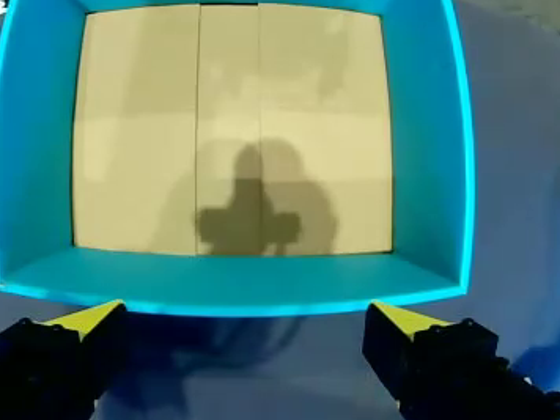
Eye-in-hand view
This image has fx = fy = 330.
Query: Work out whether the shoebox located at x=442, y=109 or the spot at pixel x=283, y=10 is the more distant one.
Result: The spot at pixel x=283, y=10
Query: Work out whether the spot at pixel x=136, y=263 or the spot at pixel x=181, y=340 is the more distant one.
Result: The spot at pixel x=181, y=340
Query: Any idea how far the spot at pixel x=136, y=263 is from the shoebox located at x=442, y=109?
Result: 30.4 cm
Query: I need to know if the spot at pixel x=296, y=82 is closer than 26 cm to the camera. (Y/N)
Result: N
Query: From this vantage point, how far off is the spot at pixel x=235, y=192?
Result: 33.7 cm
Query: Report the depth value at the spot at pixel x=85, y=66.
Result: 30.6 cm
